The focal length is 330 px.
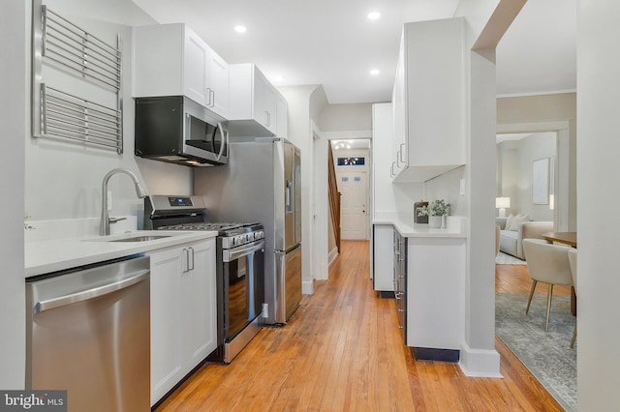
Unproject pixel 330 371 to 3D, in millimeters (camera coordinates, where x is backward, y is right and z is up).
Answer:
(-2199, 139, -1105)

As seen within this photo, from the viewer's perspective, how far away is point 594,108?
1.01 m

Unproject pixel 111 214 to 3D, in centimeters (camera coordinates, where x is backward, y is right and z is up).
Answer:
(-226, -135, -6)

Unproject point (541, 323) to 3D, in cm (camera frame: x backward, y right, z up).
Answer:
(-299, 209, -106)

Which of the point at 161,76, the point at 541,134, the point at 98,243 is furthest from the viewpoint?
the point at 541,134

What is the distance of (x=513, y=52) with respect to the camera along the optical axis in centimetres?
362

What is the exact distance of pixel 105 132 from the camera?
220cm

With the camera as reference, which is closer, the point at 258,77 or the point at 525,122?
the point at 258,77

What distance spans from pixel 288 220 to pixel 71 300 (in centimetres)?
208

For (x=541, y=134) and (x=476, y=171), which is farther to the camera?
(x=541, y=134)

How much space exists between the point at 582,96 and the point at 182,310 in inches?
82.3

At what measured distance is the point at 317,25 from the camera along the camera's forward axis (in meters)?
2.92

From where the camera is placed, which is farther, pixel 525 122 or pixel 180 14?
pixel 525 122

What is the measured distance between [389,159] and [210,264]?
2.91m

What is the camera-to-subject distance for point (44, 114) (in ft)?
5.88

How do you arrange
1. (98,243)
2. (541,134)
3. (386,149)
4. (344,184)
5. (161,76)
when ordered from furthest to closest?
(344,184)
(541,134)
(386,149)
(161,76)
(98,243)

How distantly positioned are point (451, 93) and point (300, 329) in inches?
90.5

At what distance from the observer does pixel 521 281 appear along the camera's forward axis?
462 cm

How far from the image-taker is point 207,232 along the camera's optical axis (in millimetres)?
2213

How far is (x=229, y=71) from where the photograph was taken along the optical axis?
10.5 feet

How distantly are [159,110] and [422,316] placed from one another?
8.01 ft

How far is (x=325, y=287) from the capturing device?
4438 mm

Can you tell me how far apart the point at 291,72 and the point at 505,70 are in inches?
103
